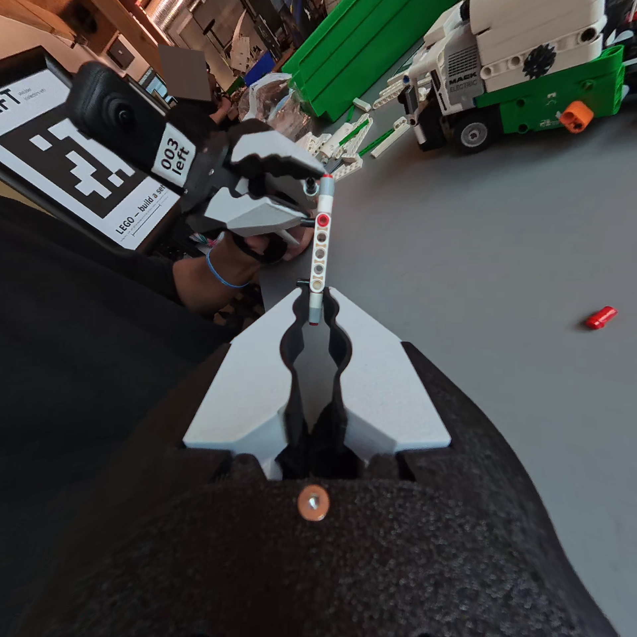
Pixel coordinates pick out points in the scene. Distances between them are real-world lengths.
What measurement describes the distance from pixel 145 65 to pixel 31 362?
644.5 centimetres

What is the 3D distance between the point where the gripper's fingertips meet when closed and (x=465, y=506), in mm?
117

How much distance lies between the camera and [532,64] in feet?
0.461

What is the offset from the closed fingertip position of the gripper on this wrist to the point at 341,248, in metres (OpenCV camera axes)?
(0.023, -0.054, 0.114)

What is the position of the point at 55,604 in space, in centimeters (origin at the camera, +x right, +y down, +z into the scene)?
(-4.1, 4.4, 4.1)

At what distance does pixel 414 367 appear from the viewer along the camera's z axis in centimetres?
8.4

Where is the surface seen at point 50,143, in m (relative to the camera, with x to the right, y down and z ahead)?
(-0.443, -0.290, 0.442)

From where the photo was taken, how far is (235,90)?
312.1 centimetres

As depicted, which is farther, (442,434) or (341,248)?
(341,248)

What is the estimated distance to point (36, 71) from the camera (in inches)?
17.43

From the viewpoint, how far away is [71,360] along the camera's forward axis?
0.222 metres

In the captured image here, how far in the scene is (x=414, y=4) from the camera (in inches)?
16.13

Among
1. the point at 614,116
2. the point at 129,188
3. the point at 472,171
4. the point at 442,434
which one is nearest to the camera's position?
the point at 442,434

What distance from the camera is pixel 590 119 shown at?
15.1cm

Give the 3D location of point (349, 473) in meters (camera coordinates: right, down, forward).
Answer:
(0.017, 0.084, 0.145)

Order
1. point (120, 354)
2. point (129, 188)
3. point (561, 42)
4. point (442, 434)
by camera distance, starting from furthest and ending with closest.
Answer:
point (129, 188)
point (120, 354)
point (561, 42)
point (442, 434)

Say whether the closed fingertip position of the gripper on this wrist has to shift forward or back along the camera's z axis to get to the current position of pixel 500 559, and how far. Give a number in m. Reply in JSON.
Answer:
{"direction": "back", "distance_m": 0.109}

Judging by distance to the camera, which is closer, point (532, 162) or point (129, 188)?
point (532, 162)

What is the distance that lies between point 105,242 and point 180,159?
0.356 m

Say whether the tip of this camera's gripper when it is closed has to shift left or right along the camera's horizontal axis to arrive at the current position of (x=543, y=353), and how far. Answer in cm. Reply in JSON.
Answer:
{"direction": "right", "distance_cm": 10.3}

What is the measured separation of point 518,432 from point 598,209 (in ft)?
0.404

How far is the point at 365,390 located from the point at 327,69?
55.4 centimetres

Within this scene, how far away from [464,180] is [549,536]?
0.229 m

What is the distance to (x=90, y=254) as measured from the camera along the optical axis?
0.315 metres

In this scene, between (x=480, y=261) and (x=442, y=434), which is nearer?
(x=442, y=434)

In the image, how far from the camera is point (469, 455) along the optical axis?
6.1 cm

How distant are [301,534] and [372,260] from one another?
0.206 metres
